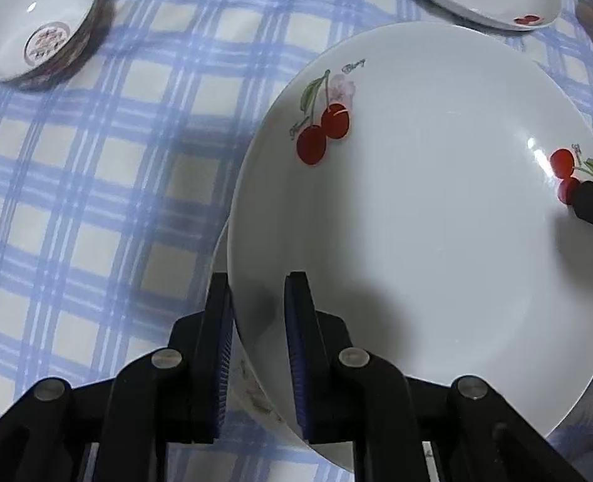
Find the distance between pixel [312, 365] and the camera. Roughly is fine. The camera is 0.08 m from pixel [312, 365].
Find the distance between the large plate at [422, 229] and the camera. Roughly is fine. The camera is 0.16 m from the large plate at [422, 229].
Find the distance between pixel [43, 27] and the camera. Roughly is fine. The camera is 0.22 m from pixel [43, 27].
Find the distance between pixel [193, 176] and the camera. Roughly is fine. The camera is 0.22 m from pixel [193, 176].
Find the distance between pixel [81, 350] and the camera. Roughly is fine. The camera is 0.20 m from pixel [81, 350].
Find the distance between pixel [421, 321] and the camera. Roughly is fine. The camera is 0.16 m from pixel [421, 321].
